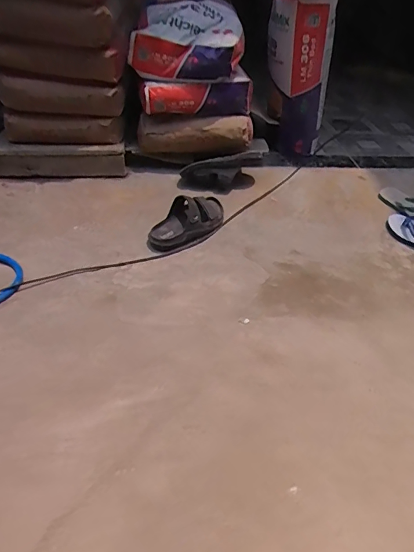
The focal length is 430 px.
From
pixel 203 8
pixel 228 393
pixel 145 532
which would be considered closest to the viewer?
pixel 145 532

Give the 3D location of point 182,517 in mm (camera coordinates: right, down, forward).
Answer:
(-38, 377, 677)

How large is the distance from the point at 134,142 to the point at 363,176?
0.878m

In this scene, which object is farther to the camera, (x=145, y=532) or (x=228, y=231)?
(x=228, y=231)

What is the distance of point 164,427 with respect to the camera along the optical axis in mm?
814

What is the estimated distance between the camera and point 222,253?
1304 millimetres

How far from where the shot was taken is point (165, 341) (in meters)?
0.981

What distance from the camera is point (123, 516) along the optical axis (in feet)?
2.230

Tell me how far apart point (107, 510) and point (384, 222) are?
1.220 metres

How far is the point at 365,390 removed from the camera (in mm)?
902

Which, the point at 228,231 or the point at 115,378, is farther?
the point at 228,231

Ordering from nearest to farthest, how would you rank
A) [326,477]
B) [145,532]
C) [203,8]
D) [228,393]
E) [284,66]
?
[145,532] → [326,477] → [228,393] → [203,8] → [284,66]

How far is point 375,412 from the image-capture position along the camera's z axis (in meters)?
0.861

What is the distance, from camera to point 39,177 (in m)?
1.565

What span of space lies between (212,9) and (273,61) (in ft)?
1.076

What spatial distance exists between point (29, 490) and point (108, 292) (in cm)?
53.0

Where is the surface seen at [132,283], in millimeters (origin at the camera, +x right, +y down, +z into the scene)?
(-200, 21, 1166)

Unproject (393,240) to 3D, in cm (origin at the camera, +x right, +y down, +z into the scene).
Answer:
(60.2, -11.5, 140.1)

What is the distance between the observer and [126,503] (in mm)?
697

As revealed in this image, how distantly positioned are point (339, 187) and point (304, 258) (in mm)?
449

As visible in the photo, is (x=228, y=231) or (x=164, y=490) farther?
(x=228, y=231)

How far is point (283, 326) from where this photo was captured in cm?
103.6

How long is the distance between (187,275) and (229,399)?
1.470ft
